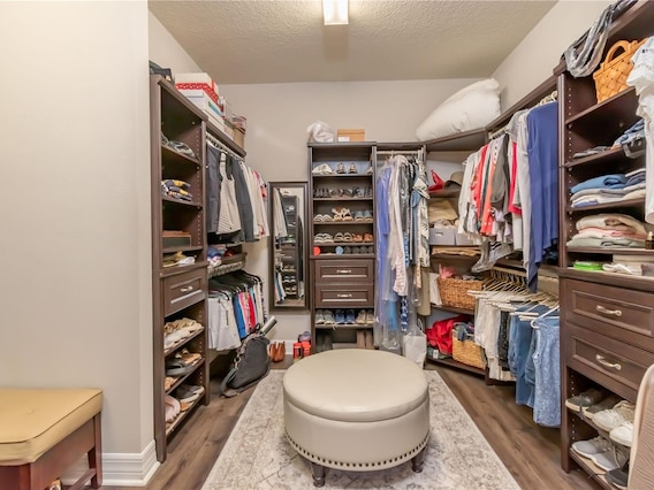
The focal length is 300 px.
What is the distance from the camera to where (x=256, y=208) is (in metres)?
2.59

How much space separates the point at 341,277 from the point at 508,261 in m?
1.34

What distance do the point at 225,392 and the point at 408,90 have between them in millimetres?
3186

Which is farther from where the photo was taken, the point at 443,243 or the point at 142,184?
the point at 443,243

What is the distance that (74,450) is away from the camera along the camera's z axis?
1303mm

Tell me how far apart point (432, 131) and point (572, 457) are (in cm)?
241

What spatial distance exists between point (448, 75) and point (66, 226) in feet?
10.6

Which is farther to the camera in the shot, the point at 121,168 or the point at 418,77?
the point at 418,77

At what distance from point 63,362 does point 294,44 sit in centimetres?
258

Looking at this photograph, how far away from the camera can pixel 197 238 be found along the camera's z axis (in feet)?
6.87

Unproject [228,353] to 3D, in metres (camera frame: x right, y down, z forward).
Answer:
(-0.89, 0.98, 2.75)

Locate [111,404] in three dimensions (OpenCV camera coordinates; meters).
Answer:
(-1.03, 0.76, 1.47)

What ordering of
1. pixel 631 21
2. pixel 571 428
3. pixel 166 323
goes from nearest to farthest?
pixel 631 21 < pixel 571 428 < pixel 166 323

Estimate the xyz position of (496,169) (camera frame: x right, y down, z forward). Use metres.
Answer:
(1.08, -0.48, 1.92)

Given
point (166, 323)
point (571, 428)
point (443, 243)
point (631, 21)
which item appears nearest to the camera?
point (631, 21)

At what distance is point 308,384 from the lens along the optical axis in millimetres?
1503

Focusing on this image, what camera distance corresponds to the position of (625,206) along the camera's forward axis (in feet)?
4.26

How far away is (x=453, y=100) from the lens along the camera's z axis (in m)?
2.57

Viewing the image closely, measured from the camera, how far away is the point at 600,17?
126cm

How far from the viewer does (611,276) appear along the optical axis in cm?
121

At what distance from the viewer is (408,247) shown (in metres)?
2.65

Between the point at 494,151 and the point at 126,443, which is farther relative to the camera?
the point at 494,151

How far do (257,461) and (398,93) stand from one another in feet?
10.6
